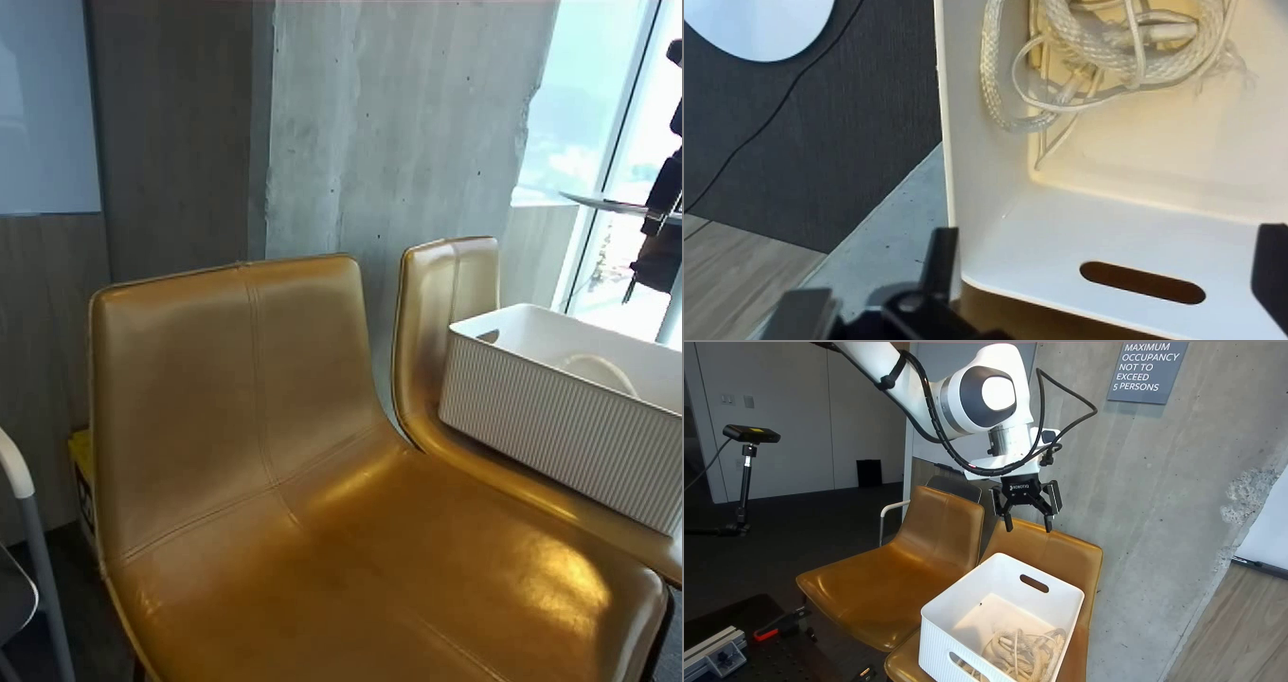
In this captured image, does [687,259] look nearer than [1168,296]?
No

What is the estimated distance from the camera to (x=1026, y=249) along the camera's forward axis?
503 millimetres

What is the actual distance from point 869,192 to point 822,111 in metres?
0.253

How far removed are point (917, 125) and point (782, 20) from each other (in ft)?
1.421

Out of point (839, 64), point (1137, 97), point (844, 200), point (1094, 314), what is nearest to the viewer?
point (1094, 314)

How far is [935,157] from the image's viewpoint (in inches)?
42.63

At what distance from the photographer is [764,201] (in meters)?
1.785

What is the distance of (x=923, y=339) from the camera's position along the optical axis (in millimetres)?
106

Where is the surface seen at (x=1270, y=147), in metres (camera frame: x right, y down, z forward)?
(0.238, -0.018, 0.470)

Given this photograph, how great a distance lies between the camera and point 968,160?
0.447m

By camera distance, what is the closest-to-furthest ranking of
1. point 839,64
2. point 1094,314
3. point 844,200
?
point 1094,314 → point 839,64 → point 844,200

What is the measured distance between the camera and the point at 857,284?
79.7cm

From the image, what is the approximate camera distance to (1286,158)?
0.470 meters

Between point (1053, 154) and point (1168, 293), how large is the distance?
17.0 centimetres

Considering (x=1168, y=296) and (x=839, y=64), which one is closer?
(x=1168, y=296)

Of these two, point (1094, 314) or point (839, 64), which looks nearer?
point (1094, 314)

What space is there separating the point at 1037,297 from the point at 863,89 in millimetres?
1129

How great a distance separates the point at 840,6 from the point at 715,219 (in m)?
0.923

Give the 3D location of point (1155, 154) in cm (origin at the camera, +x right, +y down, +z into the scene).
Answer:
(15.2, -1.4, 51.2)

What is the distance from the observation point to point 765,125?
65.03 inches

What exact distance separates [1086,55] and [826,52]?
1108 mm

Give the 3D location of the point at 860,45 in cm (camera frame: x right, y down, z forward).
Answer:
(-30.6, -30.4, 143.0)

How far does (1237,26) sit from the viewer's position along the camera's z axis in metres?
0.440
